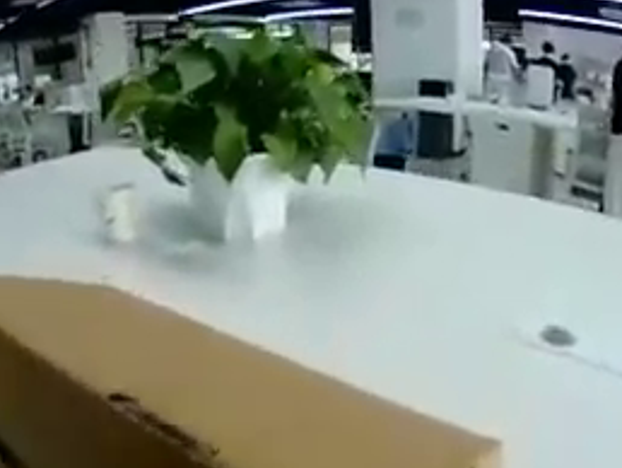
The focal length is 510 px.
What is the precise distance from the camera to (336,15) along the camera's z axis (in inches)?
238.56

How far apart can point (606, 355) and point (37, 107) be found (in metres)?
6.346

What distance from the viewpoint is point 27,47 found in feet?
18.184

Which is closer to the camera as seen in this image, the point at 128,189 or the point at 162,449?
the point at 162,449

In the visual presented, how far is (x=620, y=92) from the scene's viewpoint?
228.5 centimetres

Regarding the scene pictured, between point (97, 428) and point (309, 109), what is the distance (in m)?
0.596

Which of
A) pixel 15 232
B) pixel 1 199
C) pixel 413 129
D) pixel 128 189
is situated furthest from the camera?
pixel 413 129

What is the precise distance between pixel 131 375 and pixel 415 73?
5491 millimetres

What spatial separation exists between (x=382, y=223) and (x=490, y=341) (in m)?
0.374

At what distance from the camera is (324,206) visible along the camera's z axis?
90.3 cm

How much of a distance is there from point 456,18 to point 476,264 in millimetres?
4963

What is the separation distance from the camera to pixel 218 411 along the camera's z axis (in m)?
0.134

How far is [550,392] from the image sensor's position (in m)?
0.387

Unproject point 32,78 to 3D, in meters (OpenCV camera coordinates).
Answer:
(-3.461, -2.142, 5.611)

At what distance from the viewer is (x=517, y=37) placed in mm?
6139

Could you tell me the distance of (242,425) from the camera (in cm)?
12.8

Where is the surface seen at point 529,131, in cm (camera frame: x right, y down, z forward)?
(132.0, -64.7, 282.9)

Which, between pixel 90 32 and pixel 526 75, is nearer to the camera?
pixel 526 75

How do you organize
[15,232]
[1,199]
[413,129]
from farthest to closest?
[413,129] → [1,199] → [15,232]

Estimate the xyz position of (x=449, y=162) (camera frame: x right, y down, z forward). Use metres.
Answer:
(1.213, -0.638, 4.299)

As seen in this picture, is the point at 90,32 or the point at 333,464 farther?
the point at 90,32

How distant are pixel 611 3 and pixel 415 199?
644.6cm

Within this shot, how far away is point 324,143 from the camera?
2.299 feet
